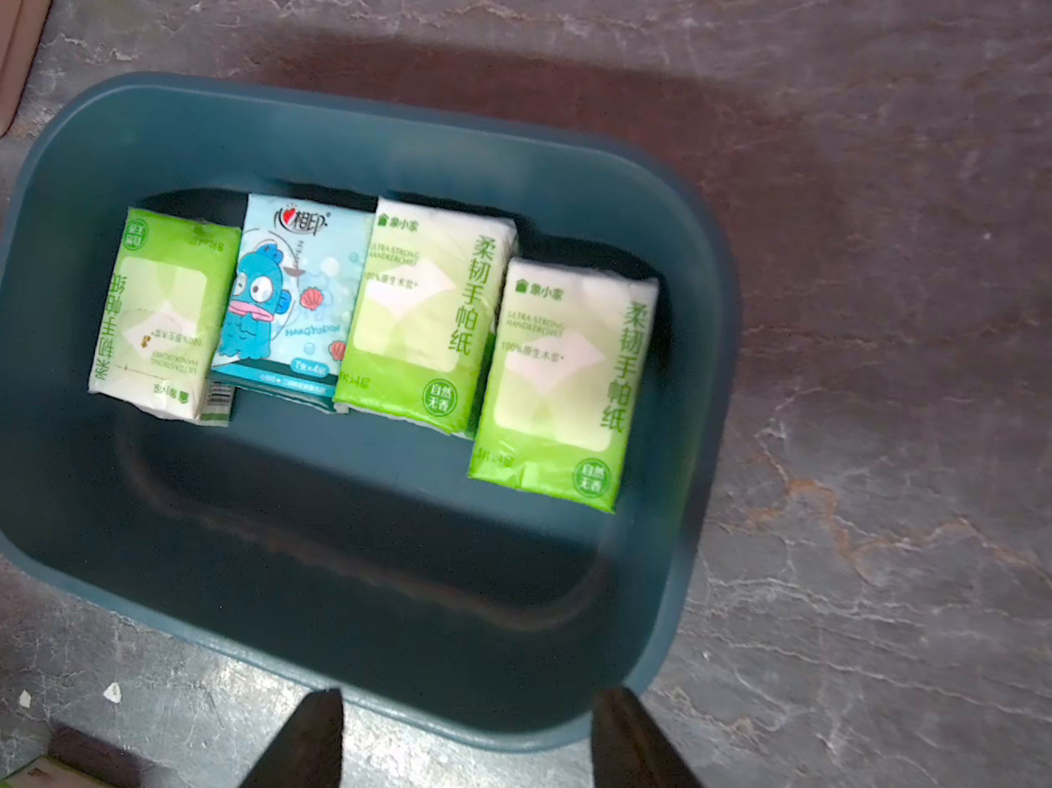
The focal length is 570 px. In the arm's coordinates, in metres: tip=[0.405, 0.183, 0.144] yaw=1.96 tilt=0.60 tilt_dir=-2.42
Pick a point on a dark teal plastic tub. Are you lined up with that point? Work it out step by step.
Dark teal plastic tub: at (304, 540)
Spot straight below the gripper: (534, 580)
Error right in the picture ≈ -0.095 m
Error up in the picture ≈ 0.011 m
Picture right, in the arm's axes = (cos(yaw), sin(yaw)) = (cos(1.96), sin(1.96)) = (-0.379, 0.925)
Picture up, in the arm's axes = (-sin(yaw), cos(yaw)) = (-0.925, -0.379)
Move = error right × picture right + error up × picture up = -0.095 × (-0.379, 0.925) + 0.011 × (-0.925, -0.379) = (0.026, -0.092) m
New position = tip + move = (0.405, 0.183) + (0.026, -0.092) = (0.431, 0.091) m
Distance to move = √(0.026² + (-0.092)²) = 0.096 m
Lined up (within 0.02 m)? 0.096 ≥ 0.02, so no
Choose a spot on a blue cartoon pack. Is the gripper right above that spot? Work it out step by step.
Blue cartoon pack: at (304, 246)
Spot straight below the gripper: (534, 580)
Error right in the picture ≈ -0.083 m
Error up in the picture ≈ 0.117 m
Picture right, in the arm's axes = (cos(yaw), sin(yaw)) = (cos(1.96), sin(1.96)) = (-0.379, 0.925)
Picture up, in the arm's axes = (-sin(yaw), cos(yaw)) = (-0.925, -0.379)
Move = error right × picture right + error up × picture up = -0.083 × (-0.379, 0.925) + 0.117 × (-0.925, -0.379) = (-0.077, -0.121) m
New position = tip + move = (0.405, 0.183) + (-0.077, -0.121) = (0.328, 0.062) m
Distance to move = √((-0.077)² + (-0.121)²) = 0.143 m
Lined up (within 0.02 m)? 0.143 ≥ 0.02, so no
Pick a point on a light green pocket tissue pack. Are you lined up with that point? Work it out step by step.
Light green pocket tissue pack: at (574, 322)
Spot straight below the gripper: (534, 580)
Error right in the picture ≈ 0.016 m
Error up in the picture ≈ 0.086 m
Picture right, in the arm's axes = (cos(yaw), sin(yaw)) = (cos(1.96), sin(1.96)) = (-0.379, 0.925)
Picture up, in the arm's axes = (-sin(yaw), cos(yaw)) = (-0.925, -0.379)
Move = error right × picture right + error up × picture up = 0.016 × (-0.379, 0.925) + 0.086 × (-0.925, -0.379) = (-0.086, -0.018) m
New position = tip + move = (0.405, 0.183) + (-0.086, -0.018) = (0.319, 0.165) m
Distance to move = √((-0.086)² + (-0.018)²) = 0.088 m
Lined up (within 0.02 m)? 0.088 ≥ 0.02, so no
